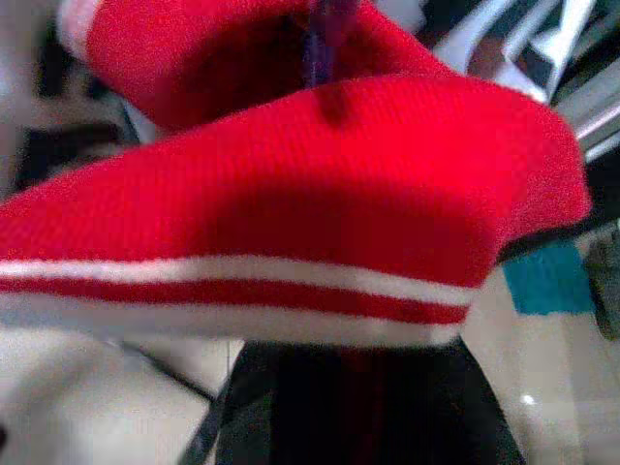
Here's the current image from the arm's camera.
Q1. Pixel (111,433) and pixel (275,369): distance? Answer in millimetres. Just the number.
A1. 660

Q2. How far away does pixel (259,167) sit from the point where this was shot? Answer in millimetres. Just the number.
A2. 54

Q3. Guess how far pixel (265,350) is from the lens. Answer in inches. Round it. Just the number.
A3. 3

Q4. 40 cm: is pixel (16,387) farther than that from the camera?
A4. yep

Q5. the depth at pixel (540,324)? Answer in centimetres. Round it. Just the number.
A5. 91

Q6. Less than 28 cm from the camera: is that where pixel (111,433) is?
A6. nope

